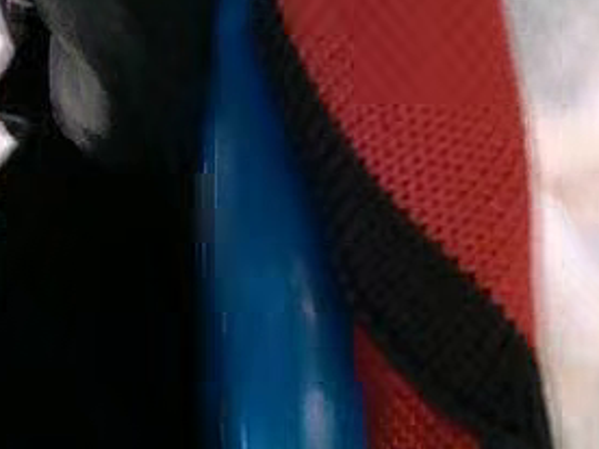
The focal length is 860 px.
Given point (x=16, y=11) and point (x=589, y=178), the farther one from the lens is point (x=589, y=178).
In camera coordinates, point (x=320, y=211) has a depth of 61 millimetres.
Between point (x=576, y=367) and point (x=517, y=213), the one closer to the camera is point (x=517, y=213).
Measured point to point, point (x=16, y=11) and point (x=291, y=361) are 70 millimetres apart.
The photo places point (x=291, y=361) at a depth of 62 millimetres.
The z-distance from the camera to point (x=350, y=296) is 62 millimetres.
